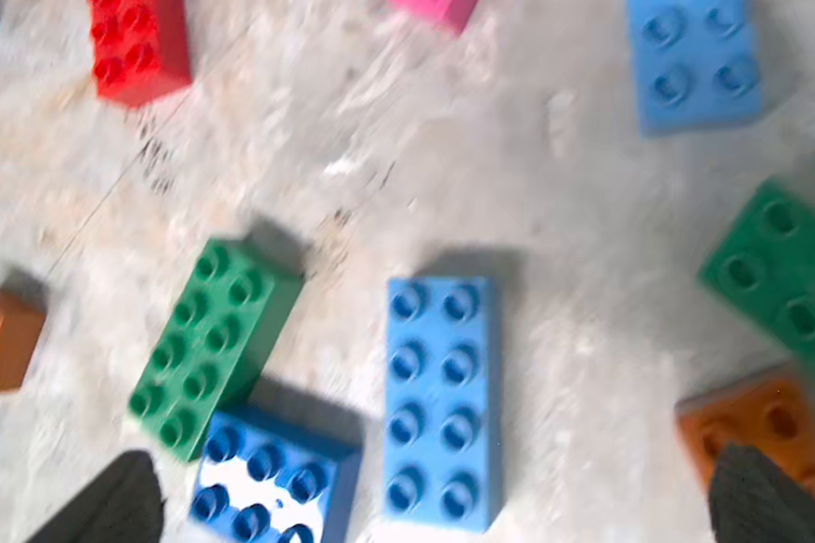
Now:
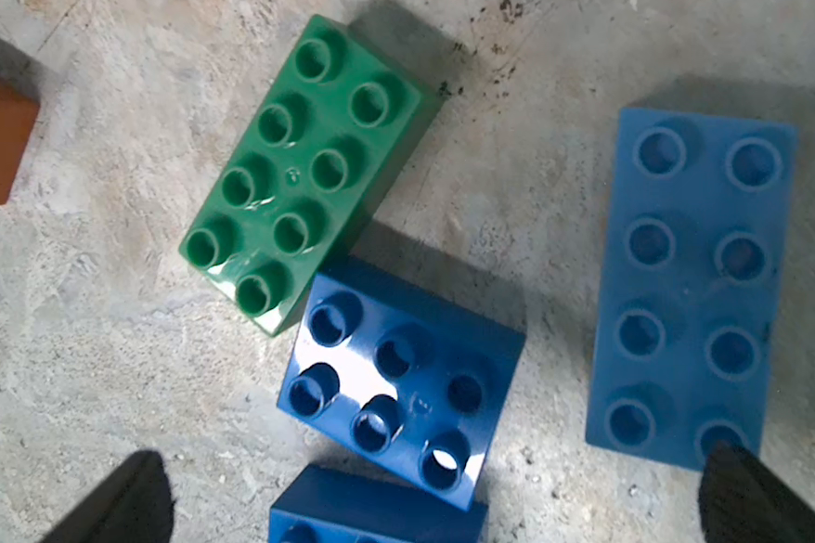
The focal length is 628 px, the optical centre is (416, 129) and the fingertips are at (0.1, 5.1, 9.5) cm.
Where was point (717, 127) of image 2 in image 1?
[437, 284]
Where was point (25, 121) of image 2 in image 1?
[36, 326]
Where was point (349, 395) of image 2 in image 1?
[234, 505]
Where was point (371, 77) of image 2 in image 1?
[242, 272]
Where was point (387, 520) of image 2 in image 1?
out of view
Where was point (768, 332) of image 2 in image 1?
[488, 421]
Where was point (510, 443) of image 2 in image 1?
[357, 536]
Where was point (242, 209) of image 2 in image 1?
[165, 372]
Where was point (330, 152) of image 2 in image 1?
[218, 326]
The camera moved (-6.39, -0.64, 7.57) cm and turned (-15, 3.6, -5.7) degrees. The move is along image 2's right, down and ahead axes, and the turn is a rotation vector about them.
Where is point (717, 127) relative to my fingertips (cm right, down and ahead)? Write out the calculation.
In image 1: (437, 284)
Lens distortion: small
With the camera's turn undone = (437, 284) rotated by (15, -3.6, 5.7) degrees = (390, 116)
Shift in x = 390 - 717 = -327 px
Pixels from centre = 390 - 416 = -26 px
Depth = (focal length × move right - pixels from centre × move ahead) / shift = (628 × (-6.39) - (-26) × 7.57) / (-327) = (-4012.92 - (-196.82)) / (-327) = -3816.1 / (-327) = 11.7 cm
Right of the camera = (x - centre x) × depth / focal length = (717 - 416) × 11.7 / 628 = 5.6 cm
Down from the camera = (y - centre y) × depth / focal length = (127 - 129) × 11.7 / 628 = 0.0 cm
From the fingertips = (right, down, depth) - fingertips = (5.6, 0.0, 11.7) - (0.1, 5.1, 9.5) = (5.5, -5.1, 2.2) cm
Between the fingers? no
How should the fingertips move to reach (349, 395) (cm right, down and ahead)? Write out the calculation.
In image 1: (234, 505)
Lens distortion: small
With the camera's turn undone = (234, 505) rotated by (15, -3.6, 5.7) degrees = (186, 294)
Shift in x = 186 - 349 = -163 px
Pixels from centre = 186 - 416 = -230 px
Depth = (focal length × move right - pixels from centre × move ahead) / shift = (628 × (-6.39) - (-230) × 7.57) / (-163) = (-4012.92 - (-1741.1)) / (-163) = -2271.82 / (-163) = 13.9 cm
Right of the camera ≈ -1.5 cm
Down from the camera ≈ 5.5 cm
From the fingertips = (right, down, depth) - fingertips = (-1.5, 5.5, 13.9) - (0.1, 5.1, 9.5) = (-1.6, 0.4, 4.4) cm
Between the fingers? no
